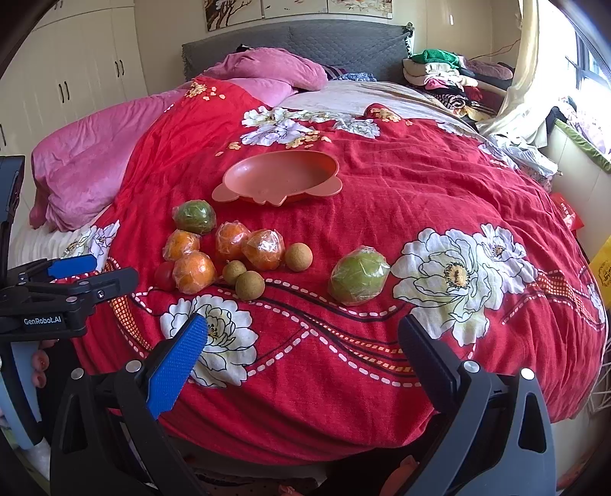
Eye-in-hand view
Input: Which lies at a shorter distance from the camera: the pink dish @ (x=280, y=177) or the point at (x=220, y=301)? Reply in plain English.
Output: The point at (x=220, y=301) is closer to the camera.
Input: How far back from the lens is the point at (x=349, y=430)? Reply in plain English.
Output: It's roughly 12.5 centimetres from the lens.
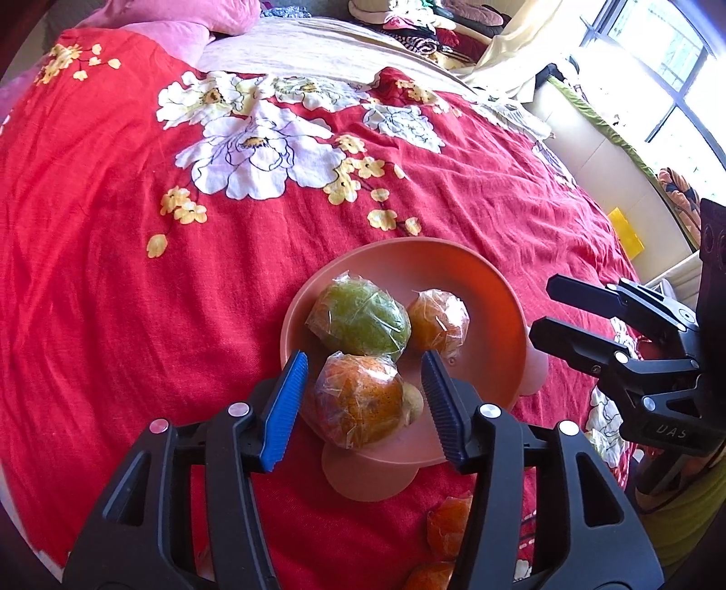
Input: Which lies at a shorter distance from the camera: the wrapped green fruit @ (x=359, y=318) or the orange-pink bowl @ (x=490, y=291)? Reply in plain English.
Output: The wrapped green fruit is closer to the camera.
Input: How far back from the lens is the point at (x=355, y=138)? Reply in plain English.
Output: It's roughly 24.7 centimetres from the lens.
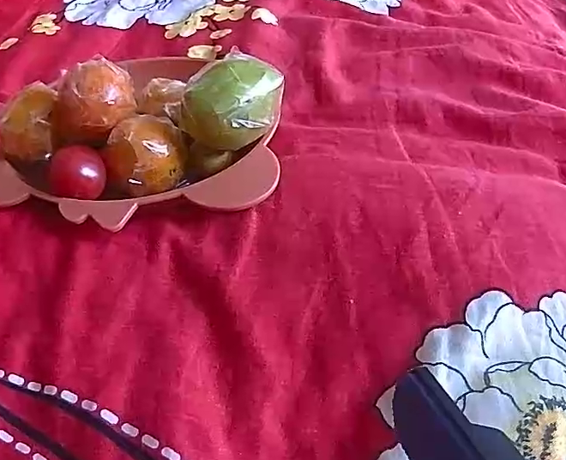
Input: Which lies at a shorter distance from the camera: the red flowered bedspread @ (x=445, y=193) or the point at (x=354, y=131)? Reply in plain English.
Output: The red flowered bedspread @ (x=445, y=193) is closer to the camera.
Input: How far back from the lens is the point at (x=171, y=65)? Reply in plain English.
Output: It's roughly 31.1 centimetres from the lens.
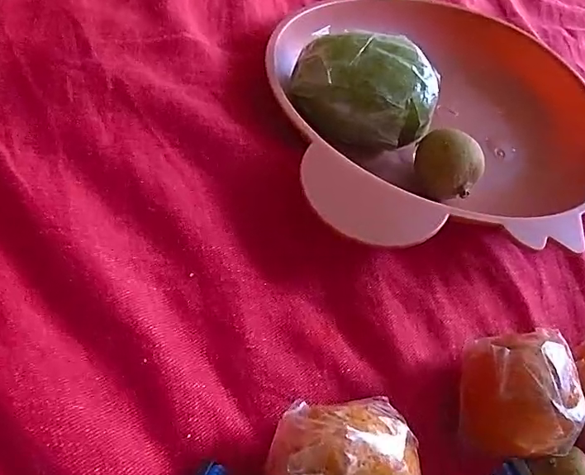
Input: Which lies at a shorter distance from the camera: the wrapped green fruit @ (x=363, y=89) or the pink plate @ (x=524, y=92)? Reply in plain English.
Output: The wrapped green fruit is closer to the camera.
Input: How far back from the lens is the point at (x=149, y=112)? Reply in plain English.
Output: It's roughly 16.3 centimetres from the lens.
